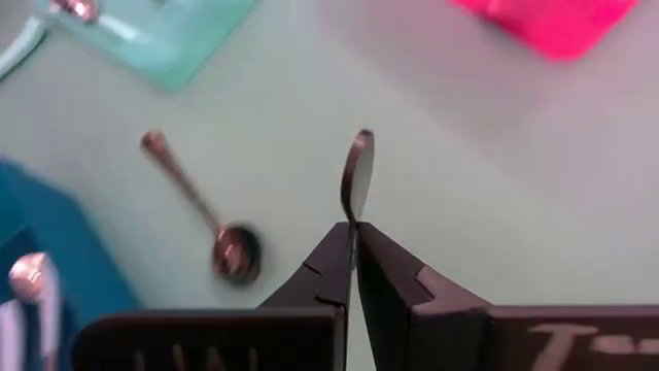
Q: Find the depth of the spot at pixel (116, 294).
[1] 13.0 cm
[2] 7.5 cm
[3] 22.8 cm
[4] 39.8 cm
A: 3
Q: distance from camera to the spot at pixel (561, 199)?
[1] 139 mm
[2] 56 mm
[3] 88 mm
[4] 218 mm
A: 4
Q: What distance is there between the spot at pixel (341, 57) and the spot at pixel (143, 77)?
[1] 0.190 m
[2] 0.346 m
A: 1
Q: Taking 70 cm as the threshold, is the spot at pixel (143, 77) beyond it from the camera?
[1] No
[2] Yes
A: 1
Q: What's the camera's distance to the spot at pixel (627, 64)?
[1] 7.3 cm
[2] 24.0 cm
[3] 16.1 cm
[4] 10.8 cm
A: 2
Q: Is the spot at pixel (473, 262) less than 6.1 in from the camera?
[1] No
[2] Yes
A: 1
